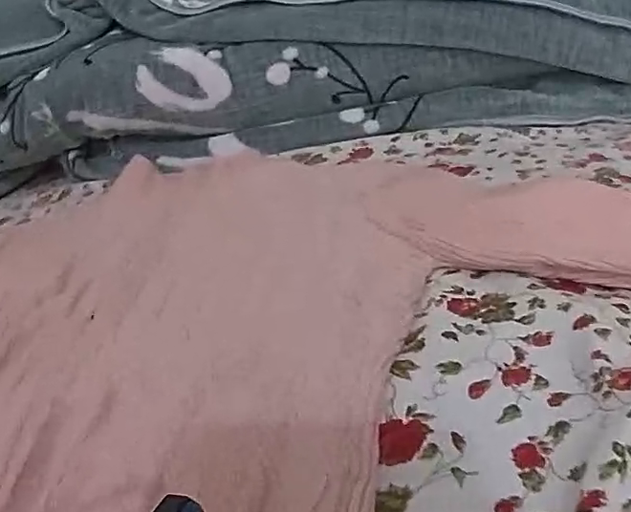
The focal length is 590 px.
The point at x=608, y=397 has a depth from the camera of 0.19 meters.
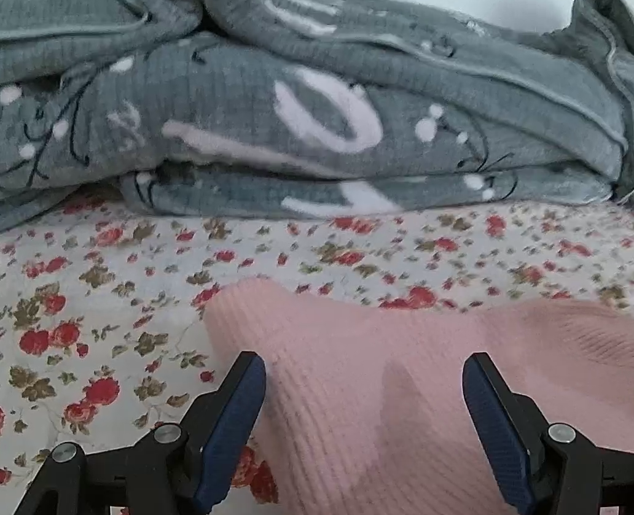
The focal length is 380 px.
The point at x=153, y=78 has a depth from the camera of 0.23 meters.
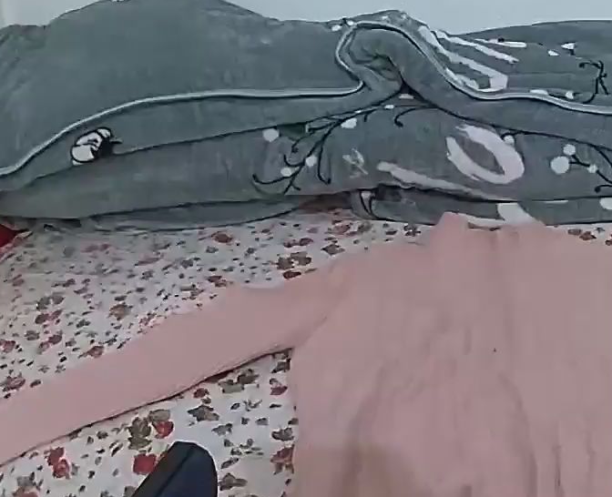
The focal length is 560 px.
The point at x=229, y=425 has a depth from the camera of 0.42 meters.
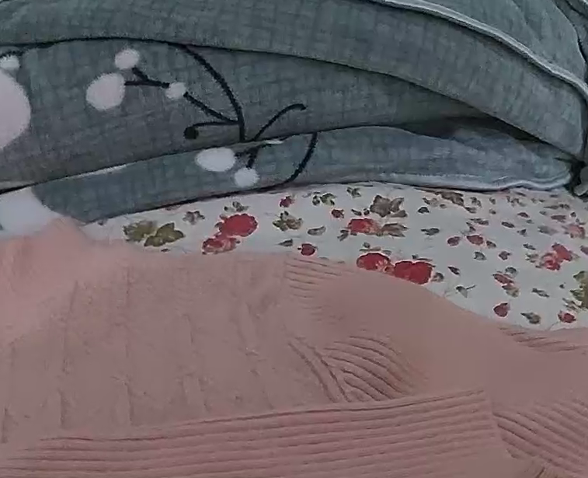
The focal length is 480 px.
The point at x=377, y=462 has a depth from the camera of 0.12 meters.
